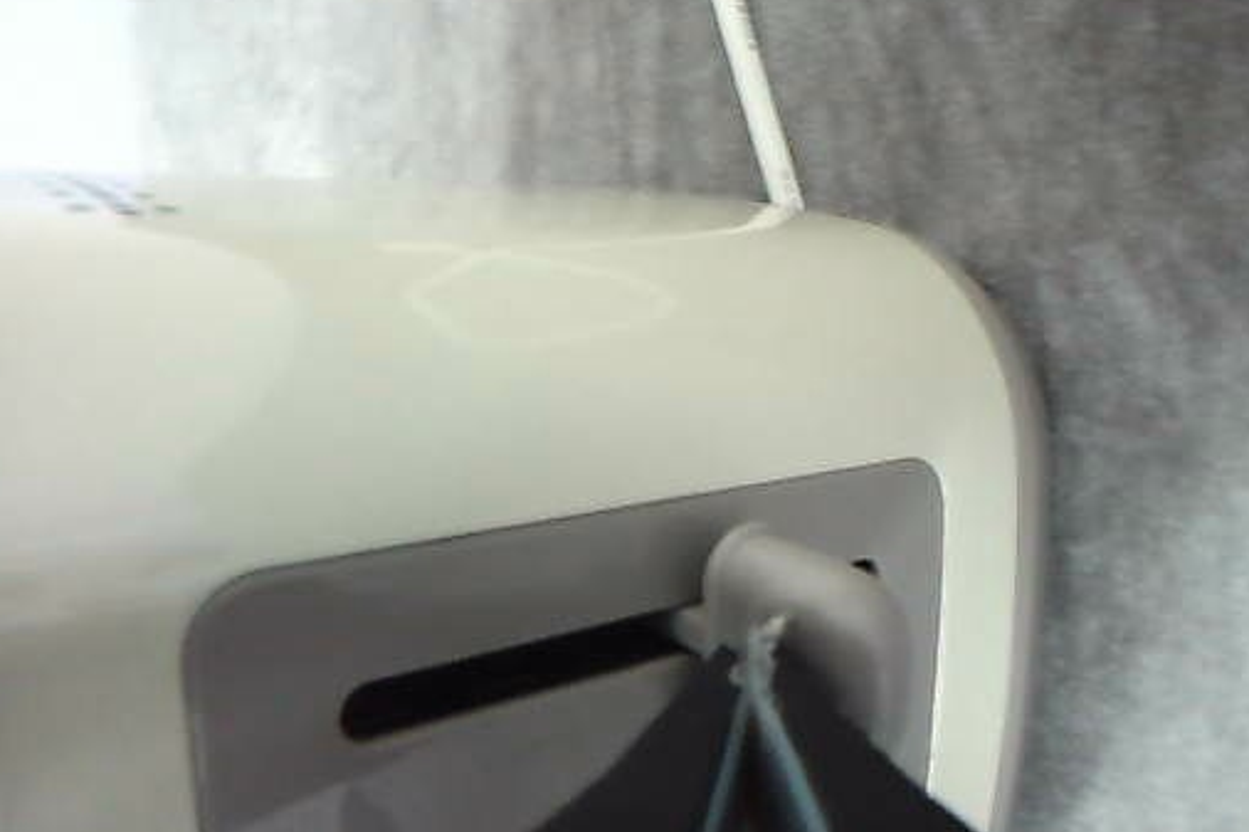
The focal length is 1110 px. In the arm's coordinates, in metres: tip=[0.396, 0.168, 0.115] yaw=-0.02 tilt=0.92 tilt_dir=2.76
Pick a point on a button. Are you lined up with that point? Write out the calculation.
Button: at (796, 593)
Where the gripper would land, going straight down: (893, 690)
Offset right in the picture ≈ -0.008 m
Offset up in the picture ≈ 0.011 m
Picture right, in the arm's axes = (cos(yaw), sin(yaw)) = (cos(-0.02), sin(-0.02)) = (1.000, -0.020)
Picture up, in the arm's axes = (-sin(yaw), cos(yaw)) = (0.020, 1.000)
Move = offset right * picture right + offset up * picture up = -0.008 * (1.000, -0.020) + 0.011 * (0.020, 1.000) = (-0.008, 0.011) m
Target = tip + move = (0.396, 0.168) + (-0.008, 0.011) = (0.388, 0.179) m
Distance to move = sqrt((-0.008)^2 + 0.011^2) = 0.014 m
Lined up (within 0.02 m)? 0.014 < 0.02, so yes
